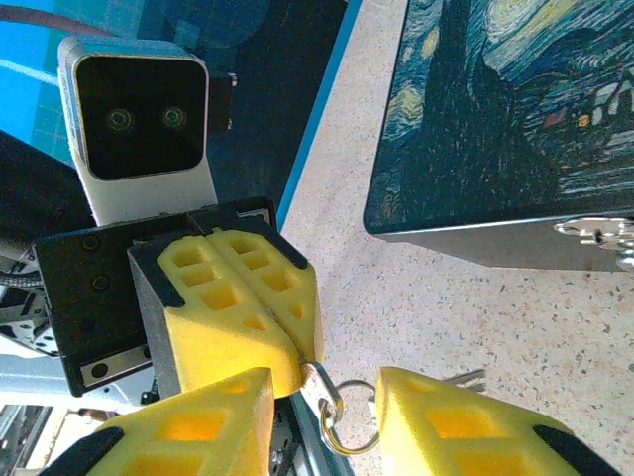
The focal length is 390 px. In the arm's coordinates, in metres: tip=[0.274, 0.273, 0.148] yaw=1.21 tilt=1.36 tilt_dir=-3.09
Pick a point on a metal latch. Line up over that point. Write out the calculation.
Metal latch: pixel (594, 231)
Where the gripper would land: (329, 387)
Error right in the image ~ 0.044 m
Error up in the image ~ 0.038 m
Image right, in the arm's axes = (cos(yaw), sin(yaw)) = (cos(1.21), sin(1.21)) = (0.353, 0.936)
Image up, in the arm's axes = (-sin(yaw), cos(yaw)) = (-0.936, 0.353)
Move = error right * image right + error up * image up = 0.044 * (0.353, 0.936) + 0.038 * (-0.936, 0.353) = (-0.020, 0.055) m
Goal = tip + move = (0.274, 0.273) + (-0.020, 0.055) = (0.254, 0.328) m
Length of the move = sqrt((-0.020)**2 + 0.055**2) = 0.059 m
Already lined up (within 0.02 m)? 0.059 >= 0.02, so no
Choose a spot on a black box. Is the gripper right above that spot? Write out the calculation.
Black box: pixel (495, 119)
Where the gripper would land: (329, 387)
Error right in the image ~ 0.038 m
Error up in the image ~ 0.091 m
Image right, in the arm's axes = (cos(yaw), sin(yaw)) = (cos(1.21), sin(1.21)) = (0.353, 0.936)
Image up, in the arm's axes = (-sin(yaw), cos(yaw)) = (-0.936, 0.353)
Move = error right * image right + error up * image up = 0.038 * (0.353, 0.936) + 0.091 * (-0.936, 0.353) = (-0.072, 0.068) m
Goal = tip + move = (0.274, 0.273) + (-0.072, 0.068) = (0.202, 0.341) m
Length of the move = sqrt((-0.072)**2 + 0.068**2) = 0.099 m
Lined up (within 0.02 m)? 0.099 >= 0.02, so no
